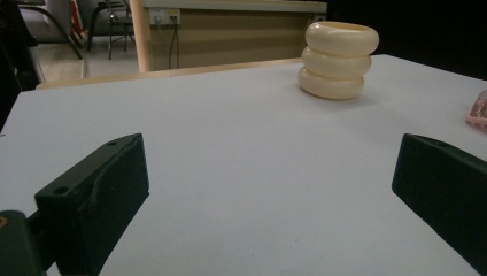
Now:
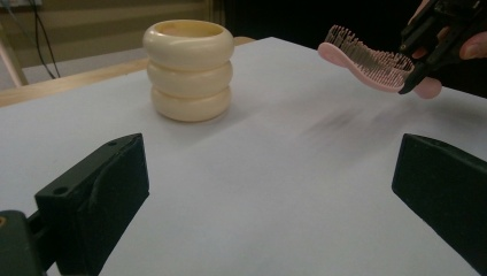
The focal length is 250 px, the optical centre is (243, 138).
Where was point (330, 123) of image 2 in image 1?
[455, 119]
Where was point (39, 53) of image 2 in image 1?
[169, 60]
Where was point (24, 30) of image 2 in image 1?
[164, 42]
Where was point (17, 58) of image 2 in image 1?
[154, 63]
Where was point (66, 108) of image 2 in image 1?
[230, 80]
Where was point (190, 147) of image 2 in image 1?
[329, 114]
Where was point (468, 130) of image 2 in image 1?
out of view
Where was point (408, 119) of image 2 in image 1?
out of view
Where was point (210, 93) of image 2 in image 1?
[349, 77]
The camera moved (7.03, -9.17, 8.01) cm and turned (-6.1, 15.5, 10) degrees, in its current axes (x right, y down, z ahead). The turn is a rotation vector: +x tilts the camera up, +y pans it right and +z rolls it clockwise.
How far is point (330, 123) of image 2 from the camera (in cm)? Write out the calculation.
In image 1: (455, 119)
Lens distortion: small
Without the rotation = (455, 119) rotated by (6.1, -15.5, -10) degrees = (354, 71)
Parallax in y = 71 - 123 = -52 px
Pixels from centre = 71 - 138 = -67 px
Depth = (focal length × move down - pixels from centre × move ahead) / parallax = (250 × (-9.17) - (-67) × 8.01) / (-52) = (-2292.5 - (-536.67)) / (-52) = -1755.83 / (-52) = 33.8 cm
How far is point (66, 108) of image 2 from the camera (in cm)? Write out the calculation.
In image 1: (230, 80)
Lens distortion: small
Without the rotation = (230, 80) rotated by (6.1, -15.5, -10) degrees = (145, 56)
Parallax in x = 145 - 66 = 79 px
Pixels from centre = 145 - 243 = -98 px
Depth = (focal length × move right - pixels from centre × move ahead) / parallax = (250 × 7.03 - (-98) × 8.01) / 79 = (1757.5 - (-784.98)) / 79 = 2542.48 / 79 = 32.2 cm
